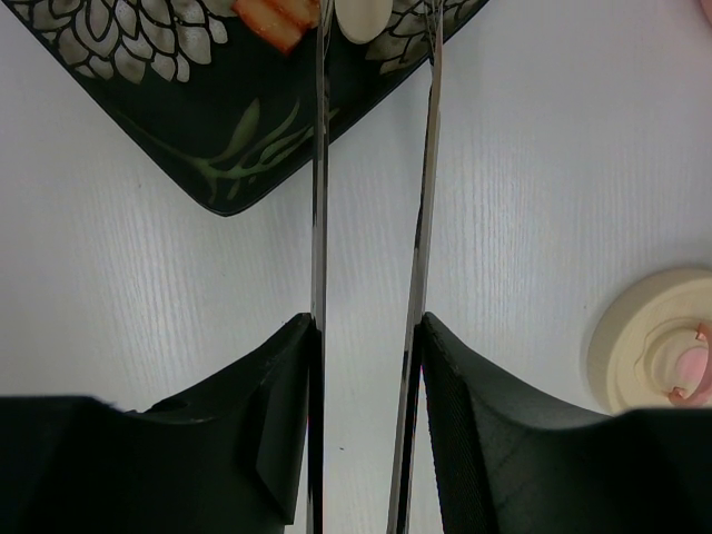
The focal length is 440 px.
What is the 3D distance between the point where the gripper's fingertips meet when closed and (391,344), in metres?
0.127

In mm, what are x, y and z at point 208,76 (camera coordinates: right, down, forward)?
(-77, -97, 217)

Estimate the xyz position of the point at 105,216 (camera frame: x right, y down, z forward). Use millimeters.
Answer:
(-143, -29, 239)

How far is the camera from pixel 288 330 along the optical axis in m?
0.127

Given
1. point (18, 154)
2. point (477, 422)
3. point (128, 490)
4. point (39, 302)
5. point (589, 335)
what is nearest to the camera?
point (128, 490)

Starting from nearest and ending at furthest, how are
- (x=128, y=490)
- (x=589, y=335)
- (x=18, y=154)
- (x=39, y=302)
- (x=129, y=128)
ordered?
(x=128, y=490) → (x=129, y=128) → (x=18, y=154) → (x=39, y=302) → (x=589, y=335)

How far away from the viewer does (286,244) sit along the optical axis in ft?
0.825

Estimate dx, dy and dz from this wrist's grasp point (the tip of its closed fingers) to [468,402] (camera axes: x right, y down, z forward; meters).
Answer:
(0.019, 0.005, -0.071)

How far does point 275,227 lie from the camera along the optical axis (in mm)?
248

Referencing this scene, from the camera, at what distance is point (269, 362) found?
0.100 metres

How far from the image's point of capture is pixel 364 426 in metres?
0.285

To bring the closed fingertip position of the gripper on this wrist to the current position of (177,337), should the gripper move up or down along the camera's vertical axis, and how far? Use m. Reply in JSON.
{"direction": "down", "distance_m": 0.023}

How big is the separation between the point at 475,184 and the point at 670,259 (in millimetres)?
139

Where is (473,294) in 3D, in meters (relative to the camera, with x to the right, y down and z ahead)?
(0.069, 0.016, 0.268)

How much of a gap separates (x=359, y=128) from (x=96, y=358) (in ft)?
0.680

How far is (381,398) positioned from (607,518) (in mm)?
249

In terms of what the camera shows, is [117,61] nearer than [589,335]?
Yes

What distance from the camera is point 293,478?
4.38 inches

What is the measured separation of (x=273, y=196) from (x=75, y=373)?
0.533ft

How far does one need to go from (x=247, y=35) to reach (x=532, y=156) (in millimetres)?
167

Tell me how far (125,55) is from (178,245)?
0.099m

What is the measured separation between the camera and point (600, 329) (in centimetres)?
27.7

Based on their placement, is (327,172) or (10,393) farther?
(10,393)

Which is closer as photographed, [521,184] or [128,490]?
[128,490]

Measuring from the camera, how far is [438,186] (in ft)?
0.819

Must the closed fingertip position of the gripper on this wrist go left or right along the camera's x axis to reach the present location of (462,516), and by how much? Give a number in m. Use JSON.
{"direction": "right", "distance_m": 0.019}

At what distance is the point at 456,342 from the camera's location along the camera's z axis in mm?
118
